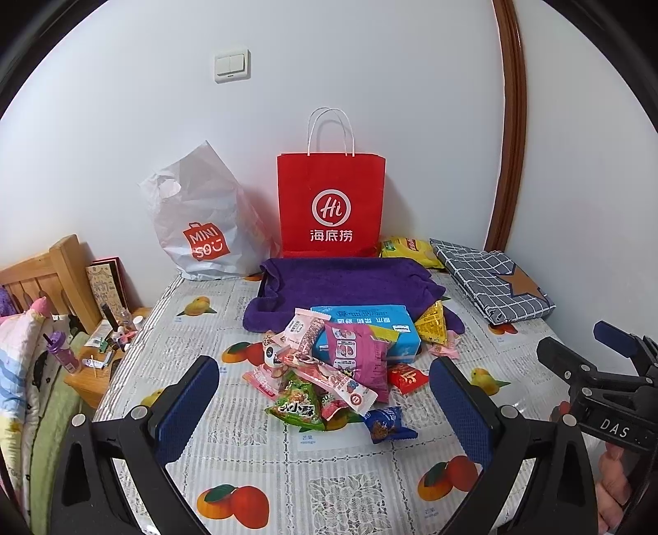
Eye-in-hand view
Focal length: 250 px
Work out how much farther the point at (334, 107) lies from the camera than the point at (344, 457) does. A rough figure will do.
About 0.26 m.

Judging from the image, how far is the point at (334, 107) from the point at (450, 343)? A rough figure will do.
About 0.57 m.

Estimate depth: the point at (189, 139). A rough figure will do.
About 0.50 m.

Find the depth of the point at (450, 343). A rough figure will do.
About 0.36 m.

Range to the point at (207, 285)? A rough figure will do.
About 0.54 m.

the depth at the point at (347, 337)? A rough figure will do.
About 0.30 m.

Depth reading at the point at (465, 417)? A rough figure will do.
About 0.07 m.

